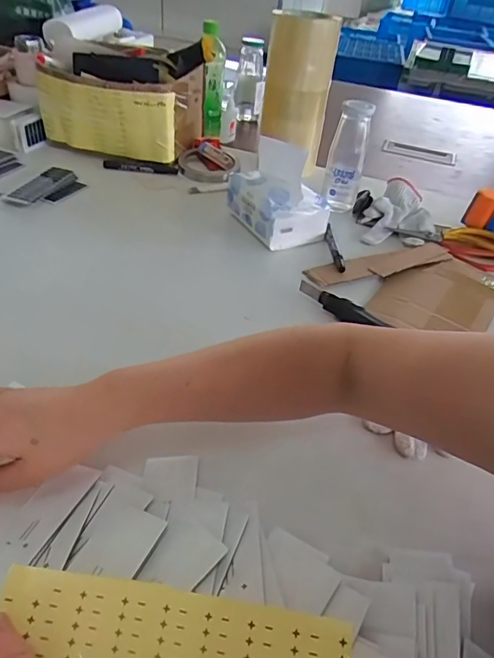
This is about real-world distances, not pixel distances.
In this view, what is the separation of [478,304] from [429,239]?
0.148m

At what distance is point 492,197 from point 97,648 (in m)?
0.761

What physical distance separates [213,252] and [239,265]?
0.163ft

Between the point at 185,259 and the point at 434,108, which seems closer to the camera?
the point at 185,259

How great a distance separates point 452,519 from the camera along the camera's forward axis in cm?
38.9

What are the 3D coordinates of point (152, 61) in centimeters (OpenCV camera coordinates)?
(-16.2, -45.8, 82.4)

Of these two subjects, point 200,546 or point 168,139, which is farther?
point 168,139

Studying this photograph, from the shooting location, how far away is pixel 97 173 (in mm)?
823

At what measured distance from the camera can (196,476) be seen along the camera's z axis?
389 millimetres

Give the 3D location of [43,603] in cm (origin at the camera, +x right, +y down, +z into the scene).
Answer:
(-11.8, 15.9, 27.6)

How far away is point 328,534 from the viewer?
0.373 metres

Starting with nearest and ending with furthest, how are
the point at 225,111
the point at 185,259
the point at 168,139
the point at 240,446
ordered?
1. the point at 240,446
2. the point at 185,259
3. the point at 168,139
4. the point at 225,111

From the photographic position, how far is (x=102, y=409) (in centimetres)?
34.2

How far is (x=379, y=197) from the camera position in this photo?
2.644ft

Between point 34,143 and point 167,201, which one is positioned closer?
point 167,201

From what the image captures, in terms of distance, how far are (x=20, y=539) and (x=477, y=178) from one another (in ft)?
3.306

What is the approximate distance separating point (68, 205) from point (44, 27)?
0.622m

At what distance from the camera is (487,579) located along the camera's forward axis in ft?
1.193

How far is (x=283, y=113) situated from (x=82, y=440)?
70.9 centimetres

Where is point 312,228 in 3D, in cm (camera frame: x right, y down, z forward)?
(9.6, -14.6, 69.9)

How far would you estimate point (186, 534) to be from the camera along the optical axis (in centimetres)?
34.1

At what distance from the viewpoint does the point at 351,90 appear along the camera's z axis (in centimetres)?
140.1

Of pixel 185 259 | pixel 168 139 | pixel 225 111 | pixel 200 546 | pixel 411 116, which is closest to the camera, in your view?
pixel 200 546
